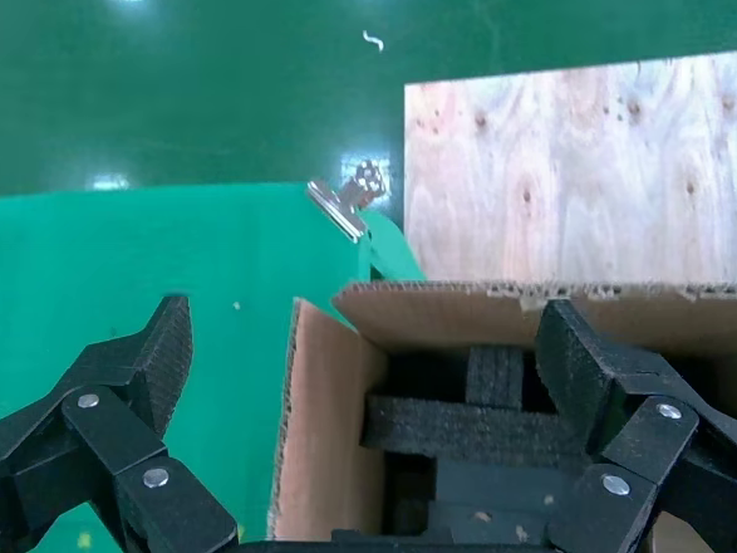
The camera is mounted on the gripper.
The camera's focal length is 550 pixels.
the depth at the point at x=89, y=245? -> 52.8 centimeters
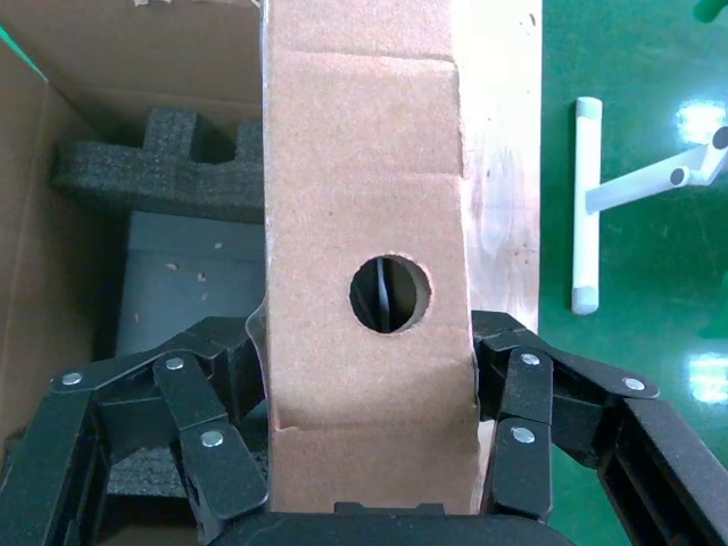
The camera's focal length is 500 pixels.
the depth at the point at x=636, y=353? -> 124.4 centimeters
